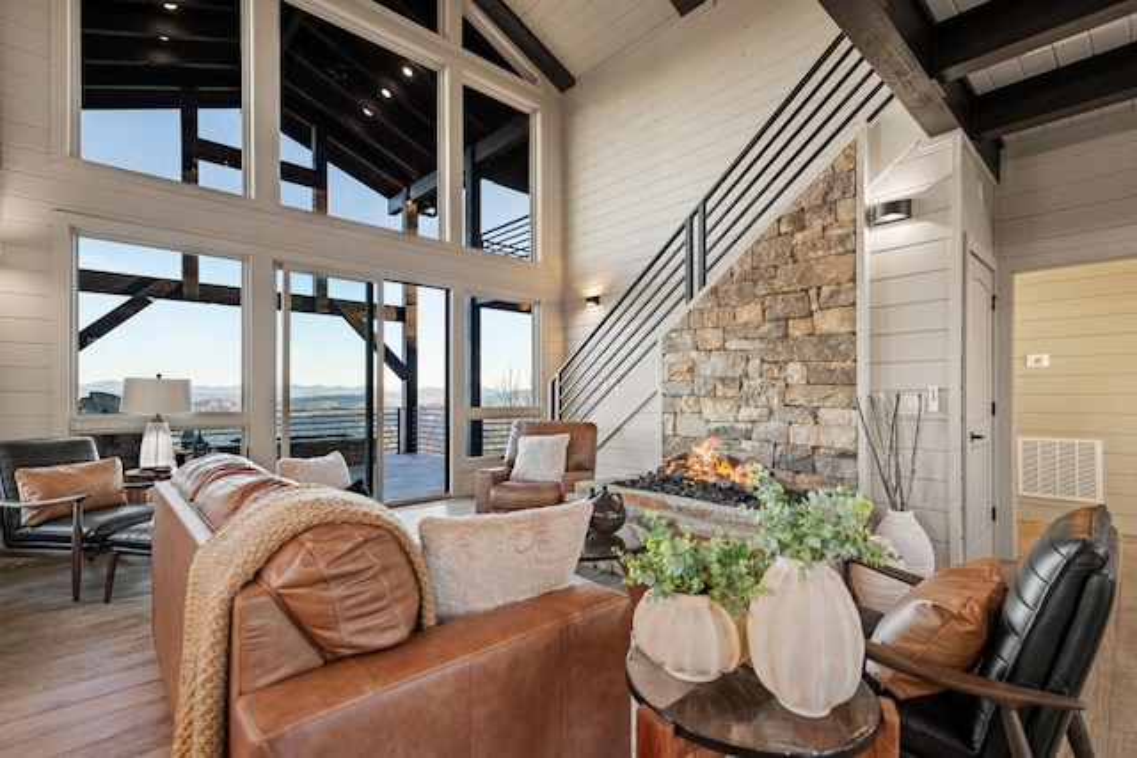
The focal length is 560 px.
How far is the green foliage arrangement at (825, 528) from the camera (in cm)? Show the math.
Edges: (760, 533), (889, 547)
True span ≈ 26.7 cm
Apparent span = √((889 − 760)² + (547 − 533)²) = 130 px
Distance = focal length × true span / apparent span = 560 × 26.7 / 130 = 115.0 cm
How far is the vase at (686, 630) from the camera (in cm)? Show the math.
Edges: (632, 636), (740, 636)
True span ≈ 23.7 cm
Apparent span = 740 − 632 = 108 px
Distance = focal length × true span / apparent span = 560 × 23.7 / 108 = 122.9 cm
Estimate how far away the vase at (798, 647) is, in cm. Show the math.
Edges: (802, 562), (802, 716)
True span ≈ 31.0 cm
Apparent span = 716 − 562 = 154 px
Distance = focal length × true span / apparent span = 560 × 31.0 / 154 = 112.7 cm
